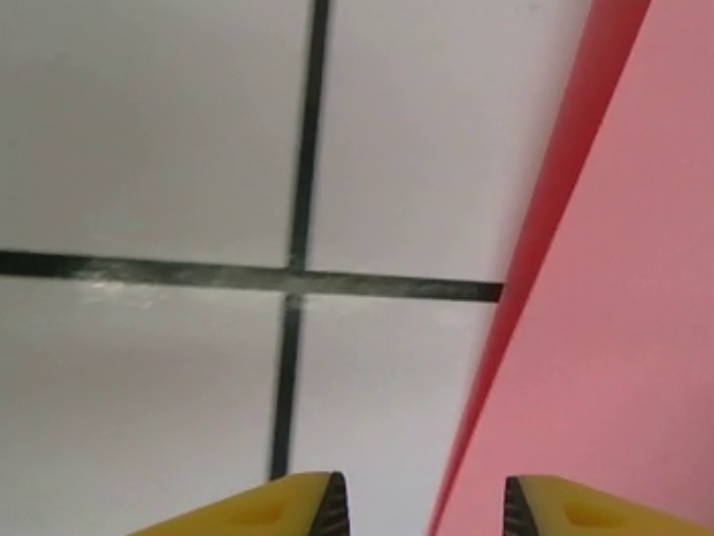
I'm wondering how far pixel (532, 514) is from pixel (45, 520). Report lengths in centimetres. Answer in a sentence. It comes to 8.1 cm.
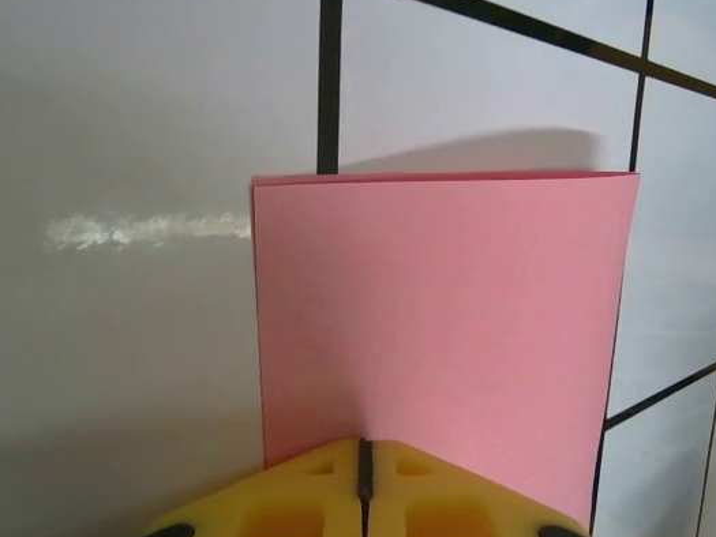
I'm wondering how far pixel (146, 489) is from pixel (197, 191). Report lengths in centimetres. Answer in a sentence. It comes to 4.0 cm.
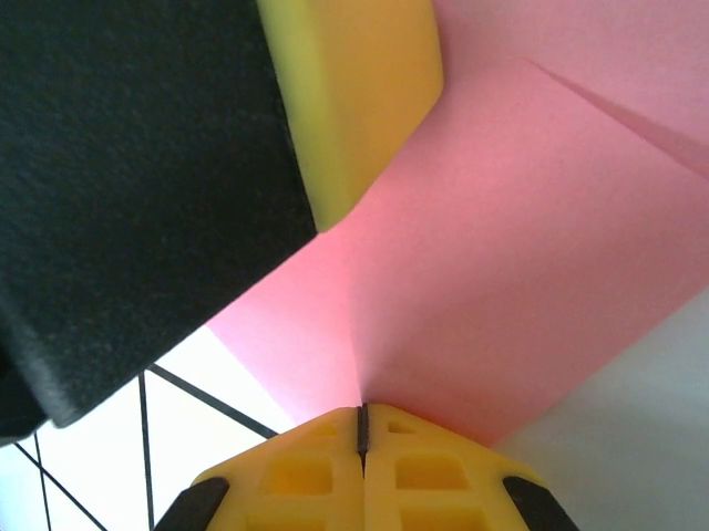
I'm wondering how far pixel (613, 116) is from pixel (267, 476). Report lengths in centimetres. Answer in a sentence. It comes to 7.3 cm.
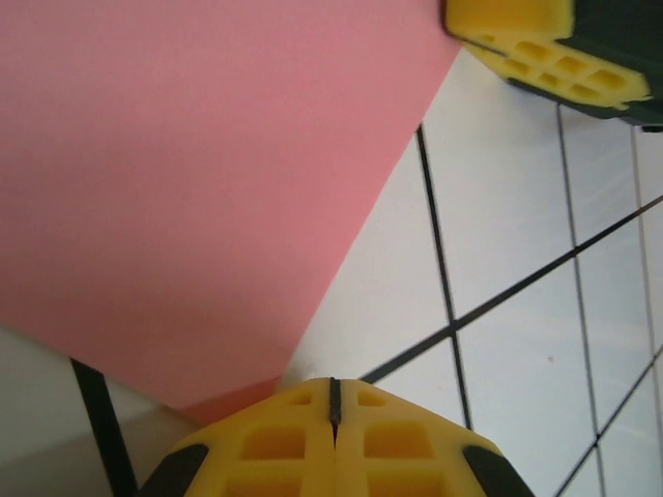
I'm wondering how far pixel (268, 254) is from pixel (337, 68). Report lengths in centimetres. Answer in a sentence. It comes to 5.2 cm.
